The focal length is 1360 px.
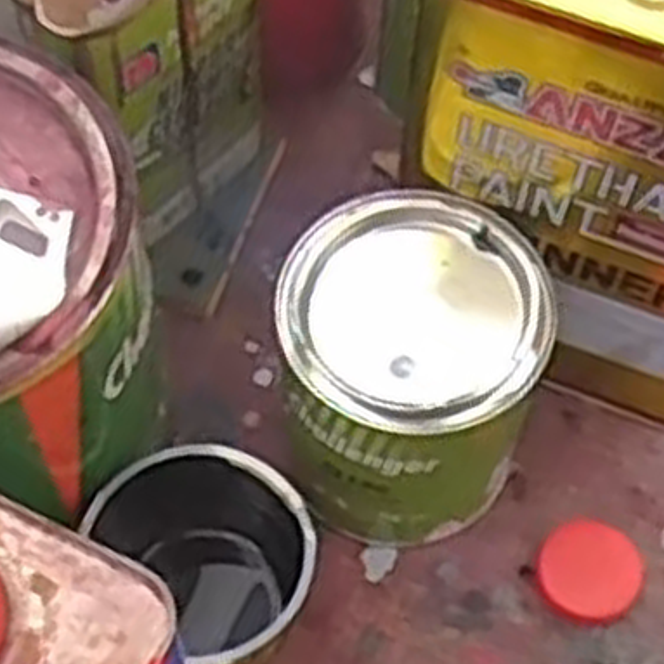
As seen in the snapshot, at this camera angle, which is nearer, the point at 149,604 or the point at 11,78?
the point at 149,604

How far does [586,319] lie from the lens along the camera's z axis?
60.2 centimetres

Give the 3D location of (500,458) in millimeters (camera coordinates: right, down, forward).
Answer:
(79, 60, 646)

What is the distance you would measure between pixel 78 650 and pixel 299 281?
0.733 ft

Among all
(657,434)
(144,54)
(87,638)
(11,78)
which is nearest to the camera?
(87,638)

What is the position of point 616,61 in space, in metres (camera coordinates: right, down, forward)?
(0.095, -0.091, 0.467)

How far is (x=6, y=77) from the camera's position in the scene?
1.703 ft

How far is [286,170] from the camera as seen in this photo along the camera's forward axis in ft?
2.443

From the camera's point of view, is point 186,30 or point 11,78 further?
point 186,30

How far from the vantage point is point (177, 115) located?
63.1 centimetres

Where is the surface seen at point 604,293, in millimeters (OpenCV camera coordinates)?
(114, -16, 579)

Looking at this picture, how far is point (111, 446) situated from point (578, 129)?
0.749 feet

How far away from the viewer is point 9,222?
0.493 meters

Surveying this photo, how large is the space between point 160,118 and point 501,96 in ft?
0.588

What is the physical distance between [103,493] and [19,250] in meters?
0.109

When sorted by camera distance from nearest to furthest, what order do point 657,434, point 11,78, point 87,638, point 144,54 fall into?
1. point 87,638
2. point 11,78
3. point 144,54
4. point 657,434

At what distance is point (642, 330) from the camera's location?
59.1 cm

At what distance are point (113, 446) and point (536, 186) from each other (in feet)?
0.668

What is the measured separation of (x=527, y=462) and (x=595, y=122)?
0.207 meters

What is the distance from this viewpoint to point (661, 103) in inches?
18.63

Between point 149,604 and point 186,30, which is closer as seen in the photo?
point 149,604

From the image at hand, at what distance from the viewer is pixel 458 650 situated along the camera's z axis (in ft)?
1.978

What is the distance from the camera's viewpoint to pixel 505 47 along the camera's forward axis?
0.483 metres
